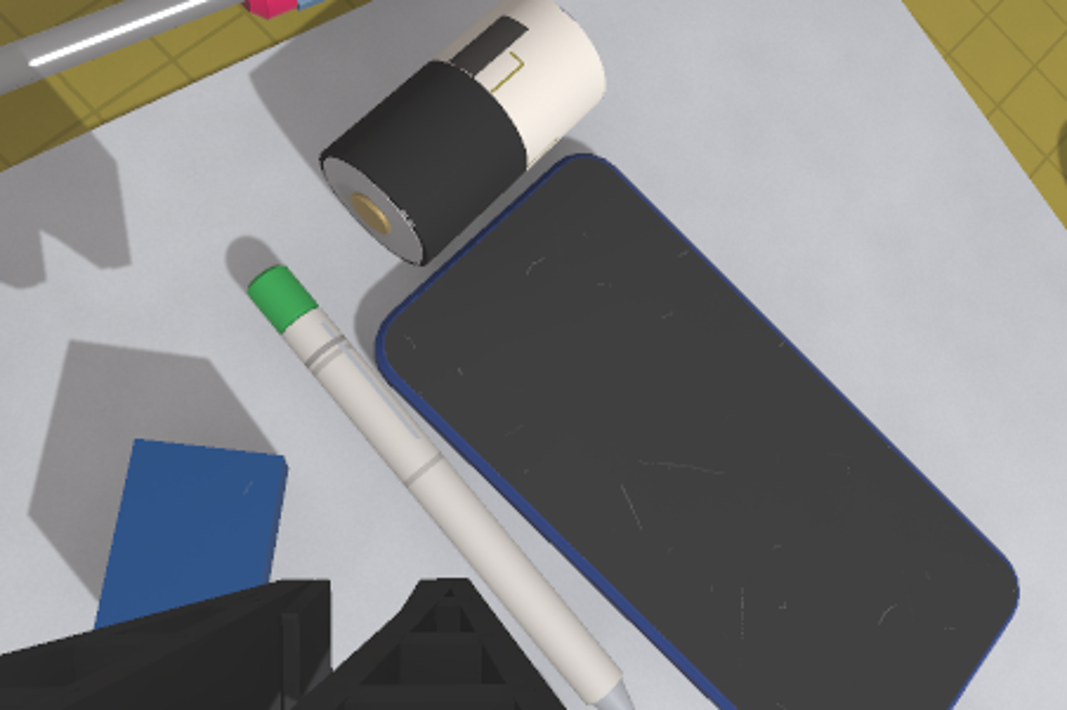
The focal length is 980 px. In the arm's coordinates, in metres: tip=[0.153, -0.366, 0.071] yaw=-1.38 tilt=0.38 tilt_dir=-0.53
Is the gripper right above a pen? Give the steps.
Pen: at (442, 494)
Going straight down, the gripper lands at: (360, 618)
Offset right in the image ~ 0.016 m
Offset up in the image ~ 0.025 m
Image right, in the arm's axes = (cos(yaw), sin(yaw)) = (cos(-1.38), sin(-1.38)) = (0.190, -0.982)
Image up, in the arm's axes = (-sin(yaw), cos(yaw)) = (0.982, 0.190)
Move = offset right * image right + offset up * image up = 0.016 * (0.190, -0.982) + 0.025 * (0.982, 0.190) = (0.028, -0.011) m
Goal = tip + move = (0.153, -0.366) + (0.028, -0.011) = (0.181, -0.377) m
Length of the move = sqrt(0.028**2 + (-0.011)**2) = 0.030 m
Lined up (within 0.02 m)? 0.030 >= 0.02, so no
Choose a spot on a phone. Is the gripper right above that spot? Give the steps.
Phone: at (699, 470)
Going straight down, the gripper lands at: (360, 618)
Offset right in the image ~ 0.075 m
Offset up in the image ~ 0.032 m
Image right, in the arm's axes = (cos(yaw), sin(yaw)) = (cos(-1.38), sin(-1.38)) = (0.190, -0.982)
Image up, in the arm's axes = (-sin(yaw), cos(yaw)) = (0.982, 0.190)
Move = offset right * image right + offset up * image up = 0.075 * (0.190, -0.982) + 0.032 * (0.982, 0.190) = (0.046, -0.068) m
Goal = tip + move = (0.153, -0.366) + (0.046, -0.068) = (0.199, -0.434) m
Length of the move = sqrt(0.046**2 + (-0.068)**2) = 0.082 m
Lined up (within 0.02 m)? 0.082 >= 0.02, so no
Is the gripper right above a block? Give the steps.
Block: at (190, 527)
Going straight down, the gripper lands at: (360, 618)
Offset right in the image ~ -0.032 m
Offset up in the image ~ 0.017 m
Image right, in the arm's axes = (cos(yaw), sin(yaw)) = (cos(-1.38), sin(-1.38)) = (0.190, -0.982)
Image up, in the arm's axes = (-sin(yaw), cos(yaw)) = (0.982, 0.190)
Move = offset right * image right + offset up * image up = -0.032 * (0.190, -0.982) + 0.017 * (0.982, 0.190) = (0.011, 0.035) m
Goal = tip + move = (0.153, -0.366) + (0.011, 0.035) = (0.164, -0.331) m
Length of the move = sqrt(0.011**2 + 0.035**2) = 0.037 m
Lined up (within 0.02 m)? 0.037 >= 0.02, so no
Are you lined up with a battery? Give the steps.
Battery: at (466, 126)
Going straight down, the gripper lands at: (360, 618)
Offset right in the image ~ 0.017 m
Offset up in the image ~ 0.102 m
Image right, in the arm's axes = (cos(yaw), sin(yaw)) = (cos(-1.38), sin(-1.38)) = (0.190, -0.982)
Image up, in the arm's axes = (-sin(yaw), cos(yaw)) = (0.982, 0.190)
Move = offset right * image right + offset up * image up = 0.017 * (0.190, -0.982) + 0.102 * (0.982, 0.190) = (0.103, 0.003) m
Goal = tip + move = (0.153, -0.366) + (0.103, 0.003) = (0.256, -0.363) m
Length of the move = sqrt(0.103**2 + 0.003**2) = 0.103 m
Lined up (within 0.02 m)? 0.103 >= 0.02, so no
